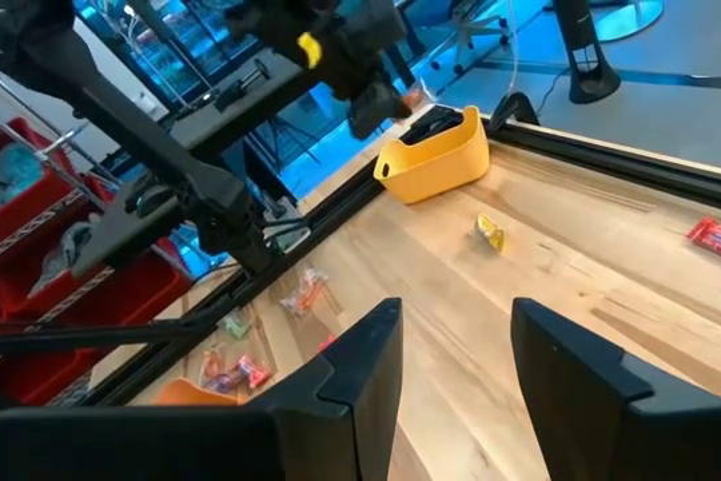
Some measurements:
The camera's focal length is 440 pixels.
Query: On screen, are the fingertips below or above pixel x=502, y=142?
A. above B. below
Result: B
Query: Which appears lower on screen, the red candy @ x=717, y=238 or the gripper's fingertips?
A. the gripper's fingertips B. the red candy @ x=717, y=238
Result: A
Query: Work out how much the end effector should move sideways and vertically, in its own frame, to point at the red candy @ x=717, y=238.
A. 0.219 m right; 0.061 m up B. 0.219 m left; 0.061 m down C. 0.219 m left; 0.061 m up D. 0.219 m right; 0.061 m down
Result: D
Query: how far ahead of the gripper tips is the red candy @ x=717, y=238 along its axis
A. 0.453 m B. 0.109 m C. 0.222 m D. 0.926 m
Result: C
